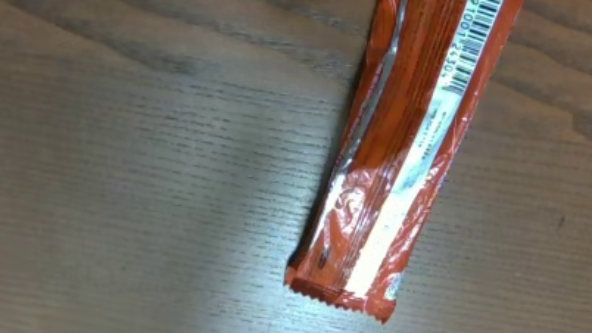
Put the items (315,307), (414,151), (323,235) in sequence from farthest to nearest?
(315,307) > (323,235) > (414,151)

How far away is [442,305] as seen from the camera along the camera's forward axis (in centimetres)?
22.5

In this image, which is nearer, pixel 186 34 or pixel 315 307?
pixel 186 34

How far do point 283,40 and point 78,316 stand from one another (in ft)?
0.579

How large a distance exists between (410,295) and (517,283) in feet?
0.165

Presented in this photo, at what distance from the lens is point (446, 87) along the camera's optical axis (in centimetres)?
14.7

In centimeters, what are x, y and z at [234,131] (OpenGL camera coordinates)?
(-2.4, 1.4, -19.4)

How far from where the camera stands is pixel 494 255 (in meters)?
0.211

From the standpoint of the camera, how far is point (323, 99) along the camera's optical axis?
18.5cm

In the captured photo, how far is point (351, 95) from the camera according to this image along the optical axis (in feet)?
0.601

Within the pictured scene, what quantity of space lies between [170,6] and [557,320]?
223 mm

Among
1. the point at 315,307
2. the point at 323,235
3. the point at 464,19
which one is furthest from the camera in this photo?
the point at 315,307

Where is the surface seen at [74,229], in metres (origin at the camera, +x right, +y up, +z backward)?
(-0.101, -0.029, -0.221)

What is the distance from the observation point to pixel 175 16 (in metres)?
0.176

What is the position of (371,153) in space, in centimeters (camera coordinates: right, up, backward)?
(2.6, 0.4, -16.5)

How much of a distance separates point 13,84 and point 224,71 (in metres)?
0.084

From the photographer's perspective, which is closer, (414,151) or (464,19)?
(464,19)

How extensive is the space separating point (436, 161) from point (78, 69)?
5.40 inches

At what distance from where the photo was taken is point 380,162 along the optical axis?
164mm

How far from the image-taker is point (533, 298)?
0.219 metres

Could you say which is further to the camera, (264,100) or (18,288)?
(18,288)

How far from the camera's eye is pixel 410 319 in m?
0.231

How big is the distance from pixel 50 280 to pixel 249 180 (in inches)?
4.61
